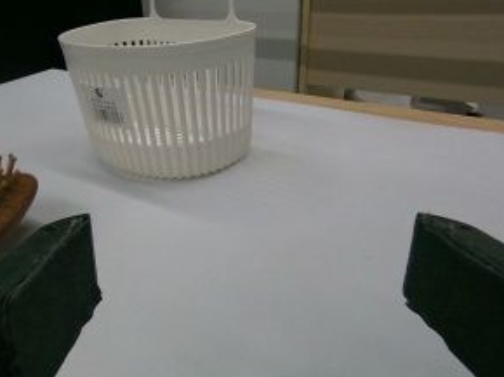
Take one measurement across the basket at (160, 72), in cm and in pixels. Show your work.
Actual size ≈ 13.2 cm
Edge pixels: (75, 89), (251, 89)
Apparent size = 251 - 75 = 176 px
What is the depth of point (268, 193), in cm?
27.1
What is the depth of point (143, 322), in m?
0.181
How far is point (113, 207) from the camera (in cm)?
26.9
